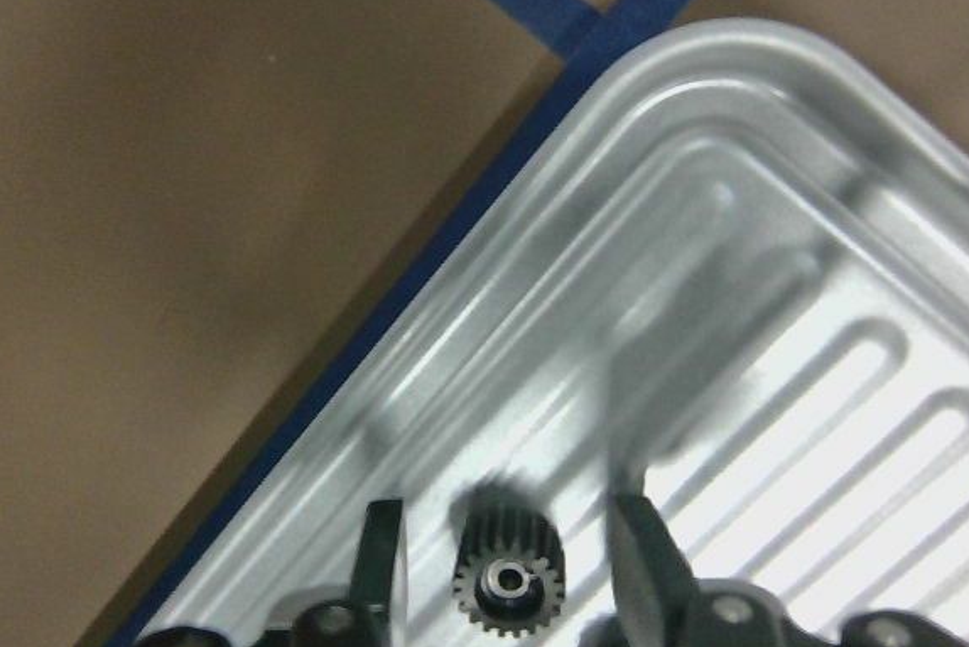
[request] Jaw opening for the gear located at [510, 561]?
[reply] That'd be about 0.020 m.
